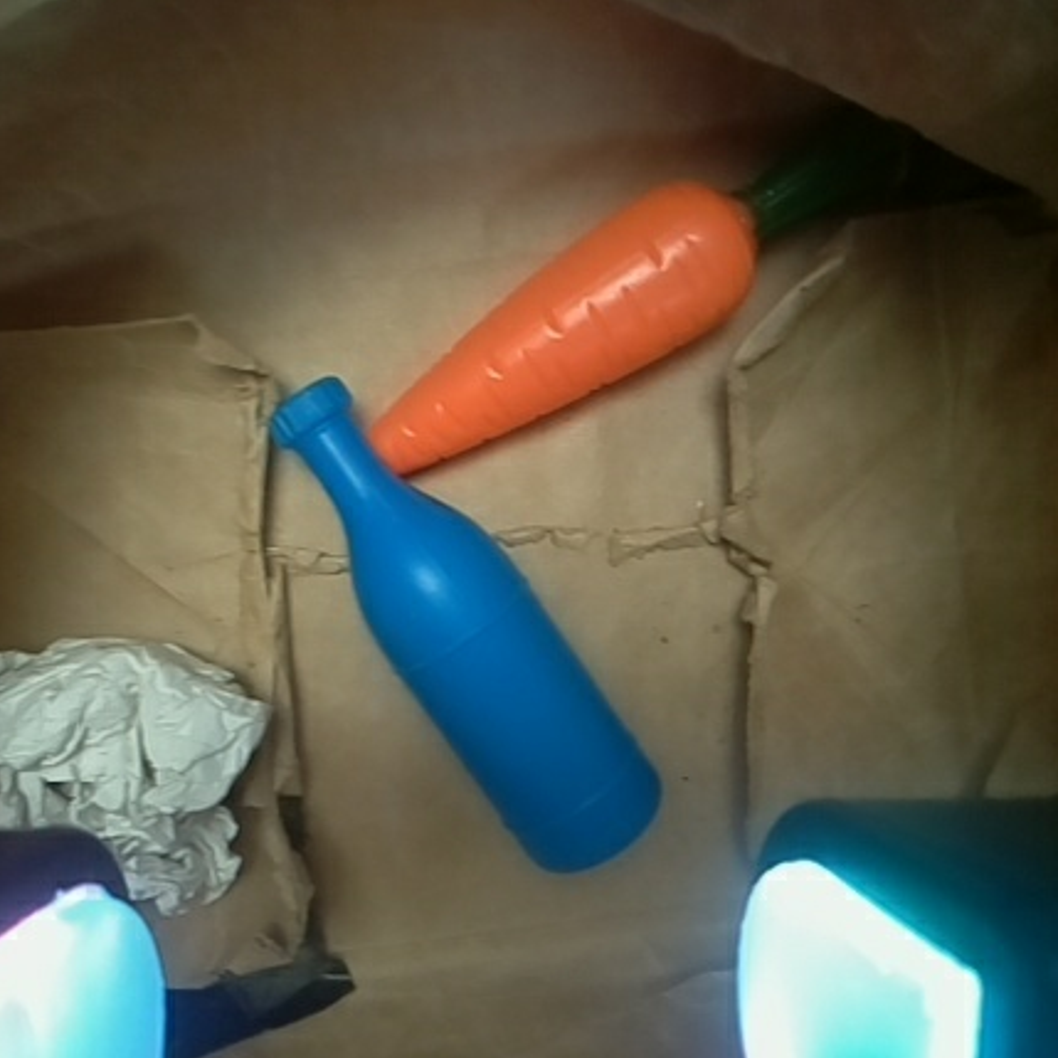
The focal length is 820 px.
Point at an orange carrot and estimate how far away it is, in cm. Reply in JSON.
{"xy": [580, 321], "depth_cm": 15.5}
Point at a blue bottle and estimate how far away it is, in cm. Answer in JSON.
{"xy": [472, 639], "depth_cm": 15.3}
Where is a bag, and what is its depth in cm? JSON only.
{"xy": [8, 487], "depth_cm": 17.8}
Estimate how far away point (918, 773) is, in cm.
18.1
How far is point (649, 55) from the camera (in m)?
0.152
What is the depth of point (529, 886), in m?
0.189
